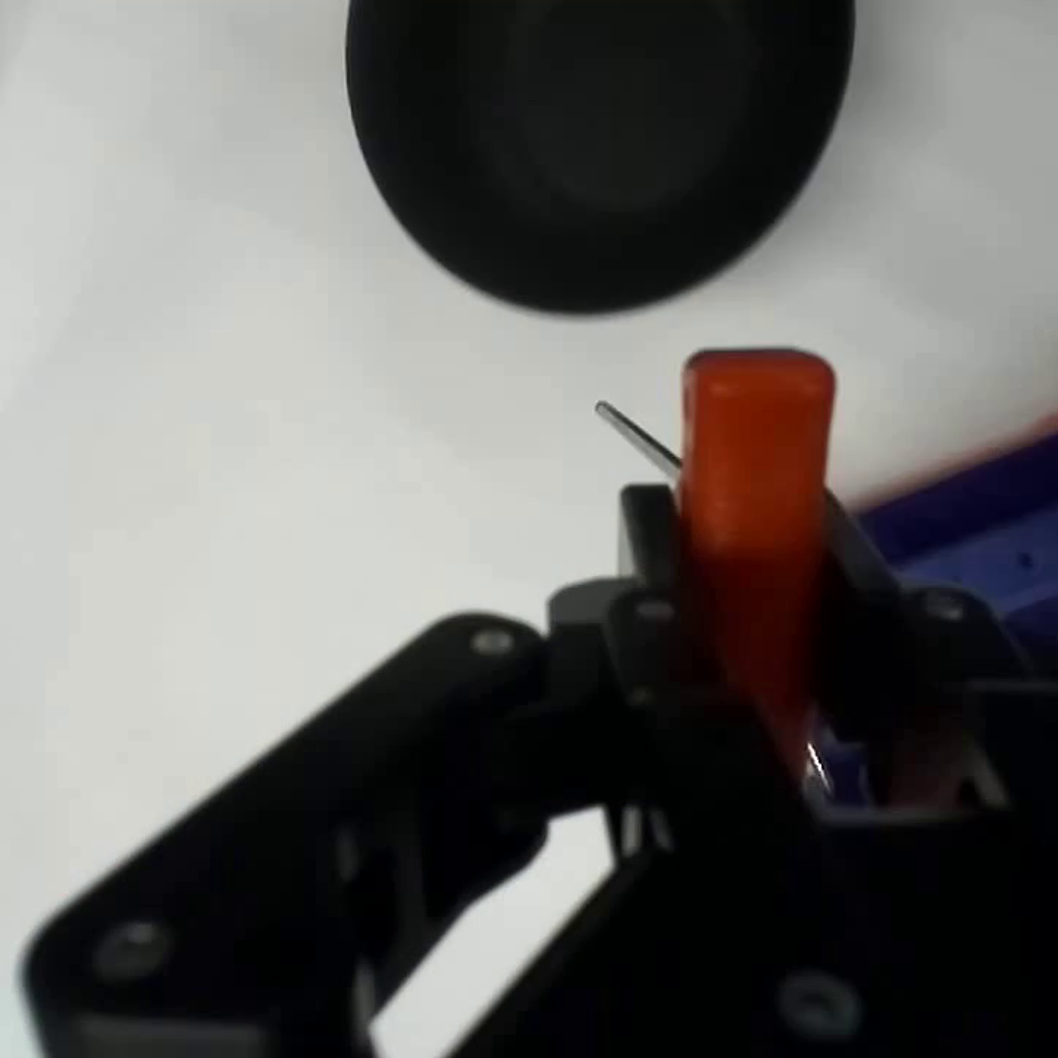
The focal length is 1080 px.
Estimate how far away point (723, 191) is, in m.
0.397
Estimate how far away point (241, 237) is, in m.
0.471
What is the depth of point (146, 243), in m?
0.482
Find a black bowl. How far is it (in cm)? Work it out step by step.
Pixel: (592, 134)
Edges: (365, 155), (817, 155)
Size in pixels = 817 - 365 = 452 px
True size ≈ 16.2 cm
Distance = focal length · true size / size in pixels = 1080 · 16.2 / 452 = 38.7 cm
